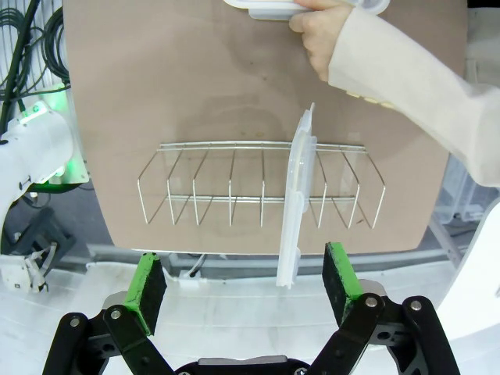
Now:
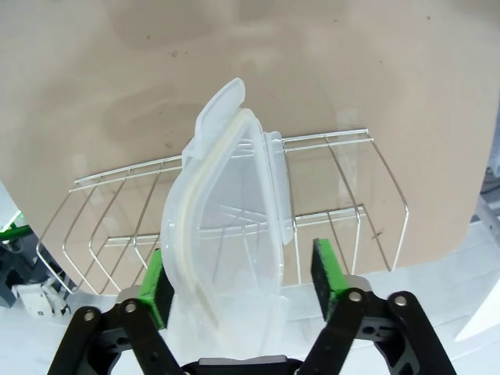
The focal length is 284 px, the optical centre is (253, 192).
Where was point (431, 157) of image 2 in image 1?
[401, 170]
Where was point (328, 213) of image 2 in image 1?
[331, 199]
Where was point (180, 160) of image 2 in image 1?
[249, 144]
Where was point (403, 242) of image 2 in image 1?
[378, 229]
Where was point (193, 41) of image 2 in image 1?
[276, 74]
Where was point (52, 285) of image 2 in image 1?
[35, 260]
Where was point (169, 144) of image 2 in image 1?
[243, 133]
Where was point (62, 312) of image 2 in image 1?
[40, 288]
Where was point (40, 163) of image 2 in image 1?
[130, 125]
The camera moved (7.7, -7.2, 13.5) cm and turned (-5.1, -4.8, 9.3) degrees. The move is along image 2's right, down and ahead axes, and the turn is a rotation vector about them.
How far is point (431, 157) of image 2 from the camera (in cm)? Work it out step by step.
In image 1: (401, 170)
Lens distortion: too large to triangulate
Depth by eye ≈ 23.4 cm
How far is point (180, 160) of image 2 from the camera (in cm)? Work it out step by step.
In image 1: (249, 144)
Lens distortion: small
Corrected for the turn = (249, 144) rotated by (5.1, 4.8, -9.3) degrees = (263, 117)
Parallax in x = 263 − 180 = 83 px
Pixels from centre = 263 − 253 = 10 px
Depth = (focal length × move right − pixels from centre × move ahead) / parallax = (284 × 7.7 − 10 × 13.5) / 83 = (2186.8 − 135) / 83 = 2051.8 / 83 = 24.7 cm
